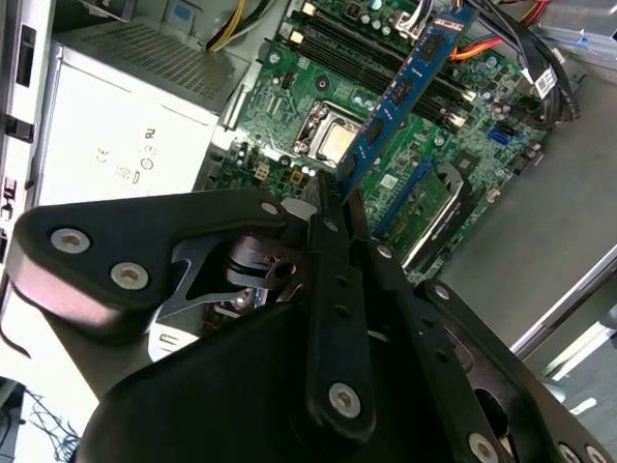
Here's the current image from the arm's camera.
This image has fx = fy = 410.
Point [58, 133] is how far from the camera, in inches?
~8.1 inches

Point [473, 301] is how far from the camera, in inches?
~14.6 inches

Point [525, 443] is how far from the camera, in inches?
~3.5 inches

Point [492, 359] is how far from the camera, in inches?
~4.1 inches

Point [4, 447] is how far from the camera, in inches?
~68.7 inches

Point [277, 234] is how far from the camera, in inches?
~4.6 inches

